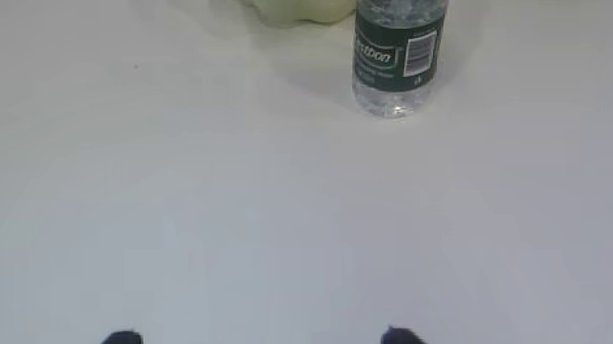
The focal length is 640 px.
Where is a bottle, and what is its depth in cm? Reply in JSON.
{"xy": [398, 21], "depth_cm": 40.4}
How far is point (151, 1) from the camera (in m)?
0.596
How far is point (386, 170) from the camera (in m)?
0.442
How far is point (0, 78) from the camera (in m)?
0.547
